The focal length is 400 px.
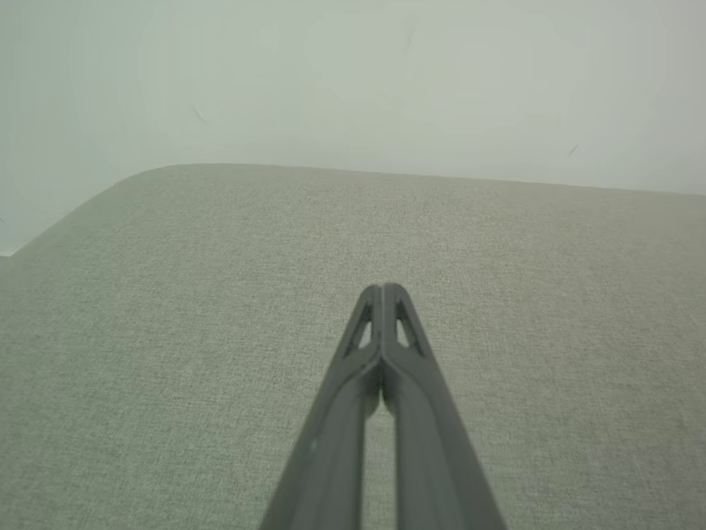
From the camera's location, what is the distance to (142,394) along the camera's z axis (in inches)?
8.45

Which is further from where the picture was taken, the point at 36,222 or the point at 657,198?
the point at 36,222

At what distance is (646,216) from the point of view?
1.251 ft

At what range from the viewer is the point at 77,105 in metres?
0.65

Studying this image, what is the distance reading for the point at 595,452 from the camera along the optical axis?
183 mm

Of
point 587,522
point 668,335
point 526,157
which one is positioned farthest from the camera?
point 526,157

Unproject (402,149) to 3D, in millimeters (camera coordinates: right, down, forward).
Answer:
(81, -182, 627)

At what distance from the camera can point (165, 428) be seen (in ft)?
0.65

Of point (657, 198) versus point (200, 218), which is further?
point (657, 198)

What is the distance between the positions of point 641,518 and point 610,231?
0.26m

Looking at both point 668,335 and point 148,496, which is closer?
point 148,496

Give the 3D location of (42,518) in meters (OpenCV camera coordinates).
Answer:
(-0.138, 0.112, 0.168)

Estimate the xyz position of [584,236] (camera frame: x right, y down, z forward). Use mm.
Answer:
(207, -26, 336)

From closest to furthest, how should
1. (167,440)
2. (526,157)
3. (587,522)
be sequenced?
(587,522) → (167,440) → (526,157)

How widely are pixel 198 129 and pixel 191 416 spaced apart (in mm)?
555

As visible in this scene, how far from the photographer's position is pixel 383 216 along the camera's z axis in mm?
363

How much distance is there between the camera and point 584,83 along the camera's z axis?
21.47 inches

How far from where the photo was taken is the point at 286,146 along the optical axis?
2.117ft

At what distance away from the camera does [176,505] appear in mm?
172

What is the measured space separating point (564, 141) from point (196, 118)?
0.57 meters

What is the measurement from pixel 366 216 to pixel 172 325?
188 mm

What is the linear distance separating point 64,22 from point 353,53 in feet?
1.40

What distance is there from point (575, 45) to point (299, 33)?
38.1 cm
